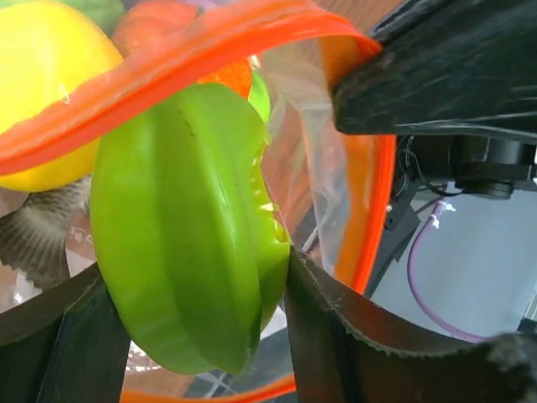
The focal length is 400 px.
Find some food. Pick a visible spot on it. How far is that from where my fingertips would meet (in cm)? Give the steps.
Where the fingertips would meet: at (211, 250), depth ≈ 14.8 cm
Food: at (191, 243), depth ≈ 9.6 cm
Forward = object depth - fingertip depth = 9.6 - 14.8 = -5.2 cm
Right of the fingertips ≈ -0.2 cm
Down from the fingertips ≈ -1.0 cm
Straight-line distance = √(forward² + right² + down²) = √((-5.2)² + (-0.2)² + (-1.0)²) = 5.3 cm
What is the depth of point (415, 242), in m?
0.52
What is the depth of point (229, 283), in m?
0.10
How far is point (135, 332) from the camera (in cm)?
11.0
